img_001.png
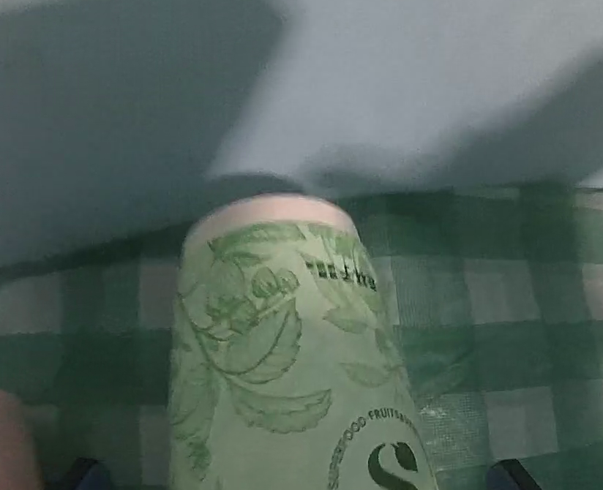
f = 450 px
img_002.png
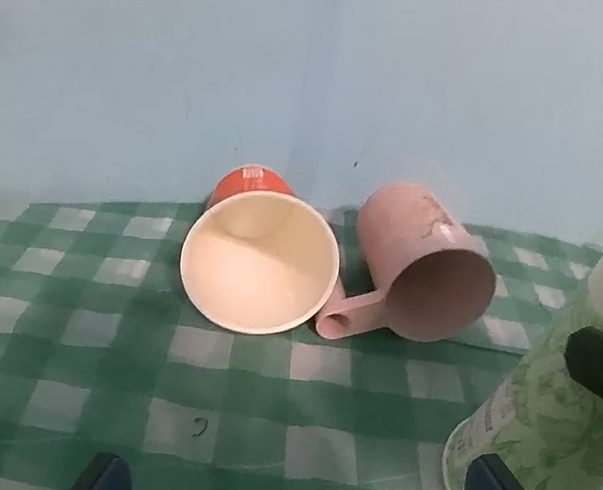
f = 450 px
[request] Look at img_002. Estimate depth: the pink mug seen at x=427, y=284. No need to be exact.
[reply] 29 centimetres
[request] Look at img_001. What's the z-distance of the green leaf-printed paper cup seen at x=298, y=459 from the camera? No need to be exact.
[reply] 8 centimetres
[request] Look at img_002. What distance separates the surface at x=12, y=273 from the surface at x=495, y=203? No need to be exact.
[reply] 42 centimetres
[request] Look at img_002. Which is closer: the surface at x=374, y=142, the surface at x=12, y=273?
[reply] the surface at x=12, y=273
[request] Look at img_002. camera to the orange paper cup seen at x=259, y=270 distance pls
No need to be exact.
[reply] 30 centimetres
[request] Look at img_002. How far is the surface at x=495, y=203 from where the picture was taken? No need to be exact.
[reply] 41 centimetres
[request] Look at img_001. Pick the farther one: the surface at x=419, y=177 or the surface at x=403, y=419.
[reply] the surface at x=419, y=177
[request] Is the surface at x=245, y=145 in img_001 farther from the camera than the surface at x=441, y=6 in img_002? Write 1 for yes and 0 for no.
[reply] 0
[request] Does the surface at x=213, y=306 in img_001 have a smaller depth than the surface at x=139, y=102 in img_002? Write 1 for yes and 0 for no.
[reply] 1
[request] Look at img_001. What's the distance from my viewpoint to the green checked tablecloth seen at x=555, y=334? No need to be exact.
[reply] 18 centimetres
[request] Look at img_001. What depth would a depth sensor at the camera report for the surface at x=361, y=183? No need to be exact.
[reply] 19 centimetres
